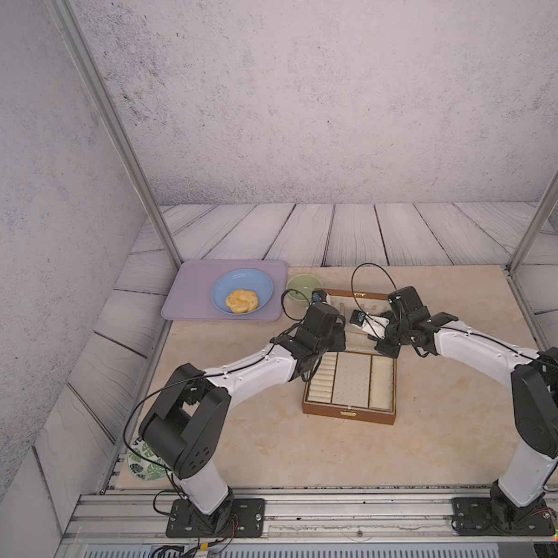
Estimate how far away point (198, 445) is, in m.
0.457
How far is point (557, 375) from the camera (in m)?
0.520
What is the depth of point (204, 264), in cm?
124.0
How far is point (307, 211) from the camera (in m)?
1.097
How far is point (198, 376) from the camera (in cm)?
49.4
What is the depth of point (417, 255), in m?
1.238
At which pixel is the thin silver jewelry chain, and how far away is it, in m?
(257, 413), 0.903 m
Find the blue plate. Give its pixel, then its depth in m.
(239, 278), 1.190 m
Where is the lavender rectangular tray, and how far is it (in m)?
(198, 278), 1.205 m
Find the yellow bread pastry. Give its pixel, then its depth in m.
(240, 301), 1.096 m
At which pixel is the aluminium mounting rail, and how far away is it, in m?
(404, 516), 0.758 m
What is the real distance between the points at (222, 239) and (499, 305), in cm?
93.2
